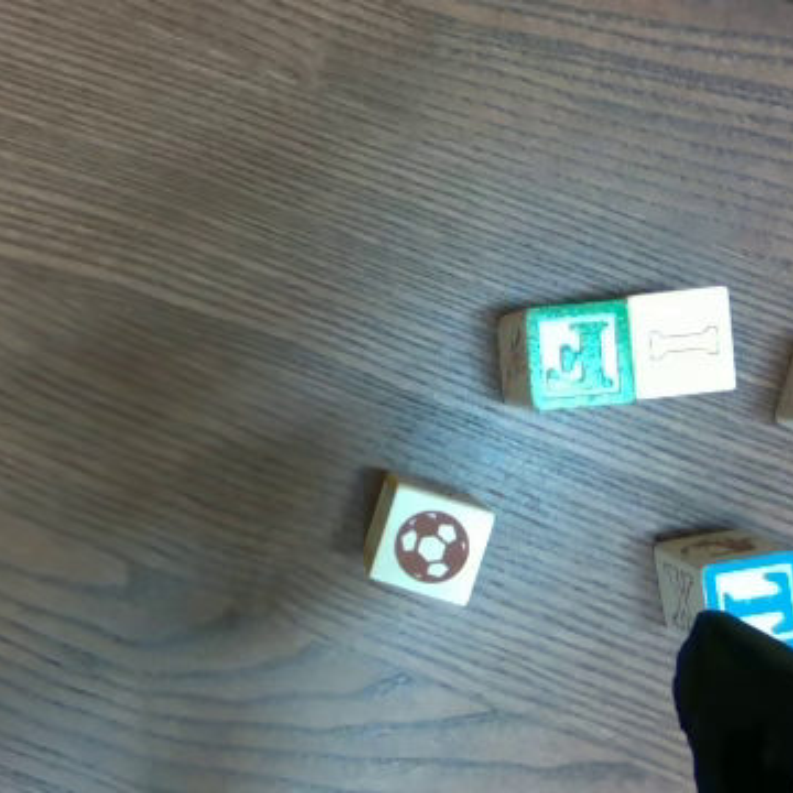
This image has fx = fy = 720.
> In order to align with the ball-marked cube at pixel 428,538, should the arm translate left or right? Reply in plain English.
Right, that's it.
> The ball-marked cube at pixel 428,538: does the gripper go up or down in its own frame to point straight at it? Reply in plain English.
It's down in the gripper's frame.
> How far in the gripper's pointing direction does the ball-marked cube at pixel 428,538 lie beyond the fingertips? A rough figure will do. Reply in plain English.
Approximately 10 cm.
